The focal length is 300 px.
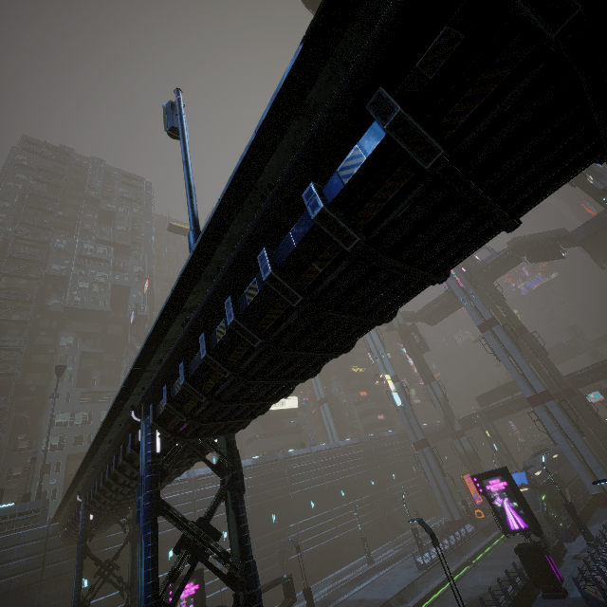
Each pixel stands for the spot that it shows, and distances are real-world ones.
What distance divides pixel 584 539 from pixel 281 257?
99.3 feet

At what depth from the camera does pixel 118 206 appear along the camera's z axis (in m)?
67.1

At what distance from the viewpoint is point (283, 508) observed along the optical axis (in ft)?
121

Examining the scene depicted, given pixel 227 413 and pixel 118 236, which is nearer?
pixel 227 413

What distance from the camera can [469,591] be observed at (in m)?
22.8

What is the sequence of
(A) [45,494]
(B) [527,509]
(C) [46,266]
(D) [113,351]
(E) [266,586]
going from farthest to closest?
(D) [113,351] > (C) [46,266] > (A) [45,494] > (E) [266,586] > (B) [527,509]

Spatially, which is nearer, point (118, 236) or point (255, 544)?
point (255, 544)

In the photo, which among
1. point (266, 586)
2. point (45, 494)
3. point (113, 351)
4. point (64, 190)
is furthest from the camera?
point (64, 190)

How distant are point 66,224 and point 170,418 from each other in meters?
68.1

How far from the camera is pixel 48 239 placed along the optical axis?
51938 mm

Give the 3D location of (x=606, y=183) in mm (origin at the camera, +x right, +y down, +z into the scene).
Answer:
(29563, -11705, 29609)

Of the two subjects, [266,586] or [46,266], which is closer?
[266,586]

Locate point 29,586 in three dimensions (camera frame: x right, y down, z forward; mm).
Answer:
(-20694, 21411, 22953)

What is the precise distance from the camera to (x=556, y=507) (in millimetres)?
26984

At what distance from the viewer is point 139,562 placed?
7.97 metres

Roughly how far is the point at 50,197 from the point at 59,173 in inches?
321

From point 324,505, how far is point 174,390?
4133 centimetres

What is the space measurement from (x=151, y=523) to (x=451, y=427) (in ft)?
164

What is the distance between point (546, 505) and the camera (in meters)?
25.5

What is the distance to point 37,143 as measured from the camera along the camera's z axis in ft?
217

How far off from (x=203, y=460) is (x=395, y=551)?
38553 mm

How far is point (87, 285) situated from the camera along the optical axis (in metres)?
50.9

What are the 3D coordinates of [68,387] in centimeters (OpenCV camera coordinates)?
(-3369, 1205, 4356)
